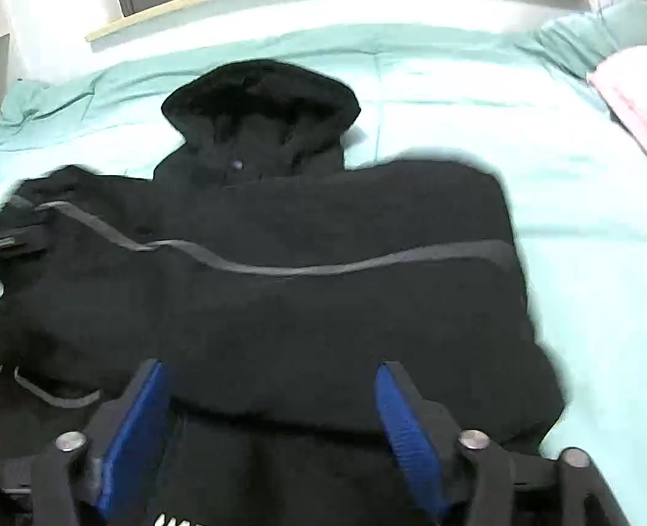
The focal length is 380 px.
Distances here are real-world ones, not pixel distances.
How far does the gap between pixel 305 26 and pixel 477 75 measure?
46.5cm

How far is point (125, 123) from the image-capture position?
698 mm

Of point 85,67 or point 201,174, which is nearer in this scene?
point 201,174

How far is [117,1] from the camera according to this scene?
81.3cm

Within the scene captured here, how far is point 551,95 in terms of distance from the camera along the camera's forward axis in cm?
57.1

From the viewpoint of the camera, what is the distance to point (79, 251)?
22.4cm

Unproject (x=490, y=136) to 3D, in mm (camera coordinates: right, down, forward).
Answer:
(242, -178, 479)

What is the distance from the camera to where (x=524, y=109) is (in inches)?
21.15

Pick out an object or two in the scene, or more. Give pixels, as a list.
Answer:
- jacket [336,240]

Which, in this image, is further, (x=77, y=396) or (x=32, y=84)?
(x=32, y=84)

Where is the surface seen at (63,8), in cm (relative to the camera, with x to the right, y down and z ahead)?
(-80.0, -85.4, 79.8)

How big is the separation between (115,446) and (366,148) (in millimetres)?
467

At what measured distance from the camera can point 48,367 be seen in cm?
20.8

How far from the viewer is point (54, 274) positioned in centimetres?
21.7

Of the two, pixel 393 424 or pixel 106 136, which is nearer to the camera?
pixel 393 424

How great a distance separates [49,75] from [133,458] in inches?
55.71

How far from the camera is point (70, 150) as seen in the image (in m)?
0.66

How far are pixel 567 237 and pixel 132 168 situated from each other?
60.6cm
